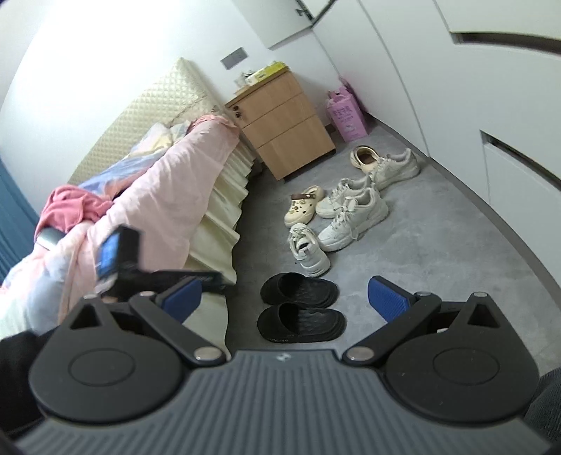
At what distance from the camera does the point at (x=494, y=121) appear?
[A] 48.7 centimetres [B] 34.6 centimetres
Answer: B
Is the point at (x=166, y=229) or the point at (x=423, y=169) the nearer one?
[A] the point at (x=166, y=229) [B] the point at (x=423, y=169)
Answer: A
How far into the scene is the point at (x=159, y=184), counting from the camera?
[A] 44.5 centimetres [B] 25.6 centimetres [C] 77.3 centimetres [D] 134.2 centimetres
Answer: C
In this picture, how far from the camera is the point at (x=337, y=112)?
[A] 142.6 centimetres [B] 51.3 centimetres [C] 237.7 centimetres [D] 85.6 centimetres
Answer: A
How far into the scene is the point at (x=432, y=327), counting from the camera?
[A] 2.0 centimetres [B] 4.0 centimetres [C] 7.8 centimetres
Answer: C
